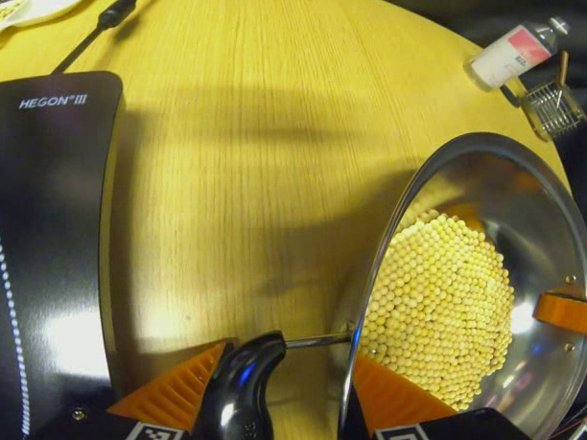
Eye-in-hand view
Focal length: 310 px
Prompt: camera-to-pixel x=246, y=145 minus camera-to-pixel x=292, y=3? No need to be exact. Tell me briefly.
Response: Close to -6 cm.

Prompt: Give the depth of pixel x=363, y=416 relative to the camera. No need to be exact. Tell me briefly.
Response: It's about 8 cm away.

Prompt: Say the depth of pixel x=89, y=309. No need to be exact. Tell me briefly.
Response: Around 9 cm.

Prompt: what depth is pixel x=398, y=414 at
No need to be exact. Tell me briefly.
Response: Depth: 8 cm.

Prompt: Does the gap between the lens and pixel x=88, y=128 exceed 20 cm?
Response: No

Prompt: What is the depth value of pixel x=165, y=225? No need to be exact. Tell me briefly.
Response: Looks like 15 cm.

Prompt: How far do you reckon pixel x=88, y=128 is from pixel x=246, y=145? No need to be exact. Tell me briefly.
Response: Around 10 cm, point to point.

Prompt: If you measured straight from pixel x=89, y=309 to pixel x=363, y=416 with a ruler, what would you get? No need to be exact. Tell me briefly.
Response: The distance is about 10 cm.

